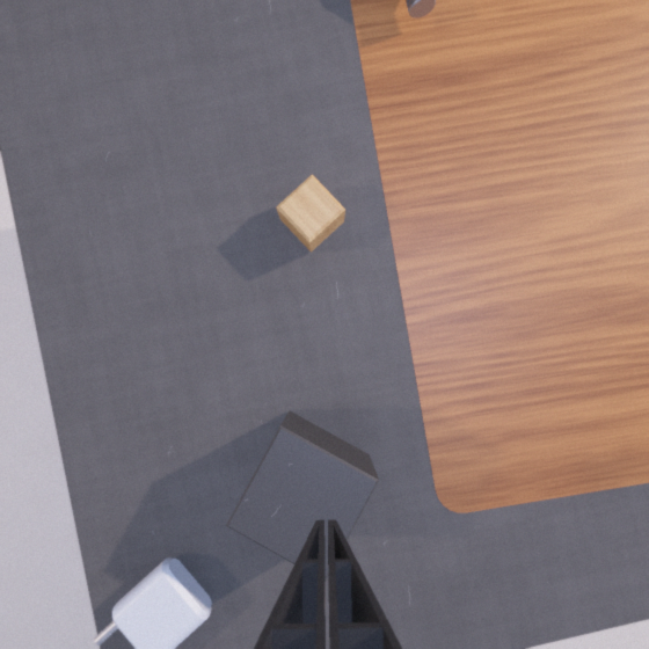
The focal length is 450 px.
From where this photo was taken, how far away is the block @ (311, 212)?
It's 0.21 meters away.
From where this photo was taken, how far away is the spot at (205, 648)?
It's 0.22 meters away.
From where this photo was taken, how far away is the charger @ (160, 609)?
It's 0.21 meters away.
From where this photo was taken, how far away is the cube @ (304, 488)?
It's 0.18 meters away.
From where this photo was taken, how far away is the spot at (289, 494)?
It's 0.18 meters away.
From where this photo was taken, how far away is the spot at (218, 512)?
It's 0.23 meters away.
